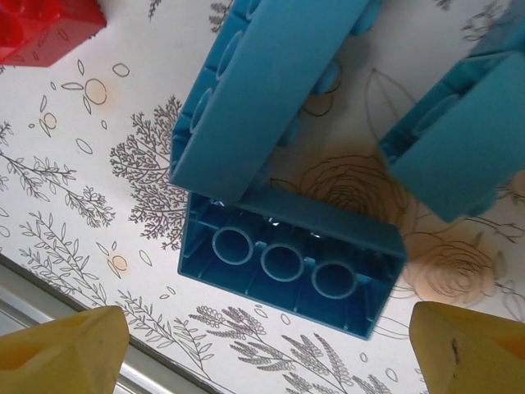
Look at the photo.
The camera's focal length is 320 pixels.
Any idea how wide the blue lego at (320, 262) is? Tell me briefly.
The blue lego at (320, 262): about 35 millimeters.

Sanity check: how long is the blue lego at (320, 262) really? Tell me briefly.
Best guess, 62 millimeters.

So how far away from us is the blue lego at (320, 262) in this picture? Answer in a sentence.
It's roughly 93 millimeters from the lens.

